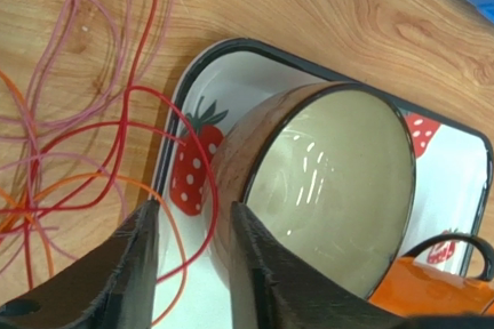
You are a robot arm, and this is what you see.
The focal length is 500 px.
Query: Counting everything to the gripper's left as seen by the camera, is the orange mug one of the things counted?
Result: no
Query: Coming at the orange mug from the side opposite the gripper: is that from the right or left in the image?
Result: right
